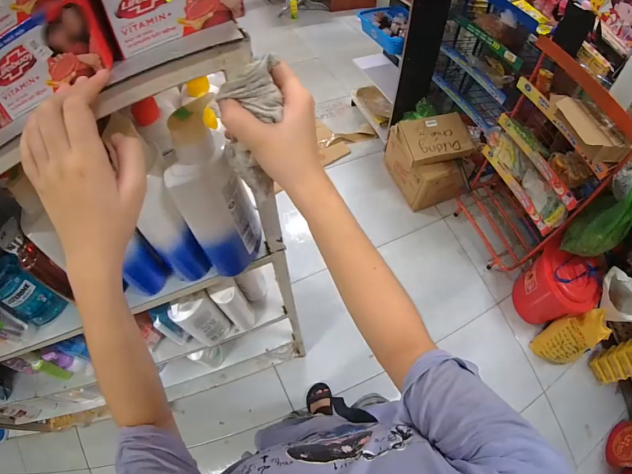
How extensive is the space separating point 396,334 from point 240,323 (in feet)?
1.460

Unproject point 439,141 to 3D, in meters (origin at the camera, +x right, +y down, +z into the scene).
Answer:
(0.533, -0.407, 1.351)

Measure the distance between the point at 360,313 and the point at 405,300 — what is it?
48mm

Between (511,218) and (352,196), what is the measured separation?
33.19 inches

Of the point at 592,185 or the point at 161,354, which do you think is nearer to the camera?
the point at 161,354

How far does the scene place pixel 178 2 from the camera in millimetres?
160

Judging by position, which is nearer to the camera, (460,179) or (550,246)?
(550,246)

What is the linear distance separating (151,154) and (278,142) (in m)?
0.139

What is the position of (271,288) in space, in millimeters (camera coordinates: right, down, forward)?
(-96, 112, 722)

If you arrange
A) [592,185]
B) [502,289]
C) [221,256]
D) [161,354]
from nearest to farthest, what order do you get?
[221,256], [161,354], [592,185], [502,289]

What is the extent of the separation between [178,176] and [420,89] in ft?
4.795

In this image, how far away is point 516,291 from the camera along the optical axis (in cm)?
133.7

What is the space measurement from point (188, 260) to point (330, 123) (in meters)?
1.582

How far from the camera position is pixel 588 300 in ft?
3.207

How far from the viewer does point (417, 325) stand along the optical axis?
312 mm

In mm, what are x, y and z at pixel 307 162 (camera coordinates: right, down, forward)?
(-6, -55, 250)

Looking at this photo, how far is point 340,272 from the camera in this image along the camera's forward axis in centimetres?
29.2

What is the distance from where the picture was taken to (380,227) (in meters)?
1.454

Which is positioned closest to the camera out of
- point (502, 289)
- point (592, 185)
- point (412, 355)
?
point (412, 355)

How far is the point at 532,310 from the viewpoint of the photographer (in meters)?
1.227

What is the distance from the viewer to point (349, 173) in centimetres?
160.9

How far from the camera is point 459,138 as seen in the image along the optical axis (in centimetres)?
136.9

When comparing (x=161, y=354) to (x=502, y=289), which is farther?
(x=502, y=289)
